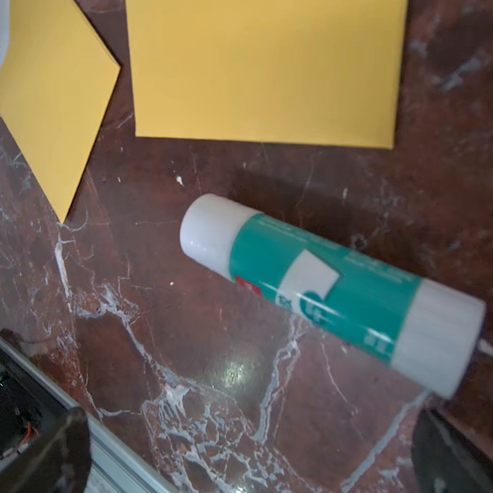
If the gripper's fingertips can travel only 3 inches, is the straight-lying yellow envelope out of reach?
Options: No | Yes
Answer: Yes
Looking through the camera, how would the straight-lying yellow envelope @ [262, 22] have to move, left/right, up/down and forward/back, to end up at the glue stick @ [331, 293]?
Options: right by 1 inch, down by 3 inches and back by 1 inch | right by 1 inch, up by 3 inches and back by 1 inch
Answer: right by 1 inch, down by 3 inches and back by 1 inch
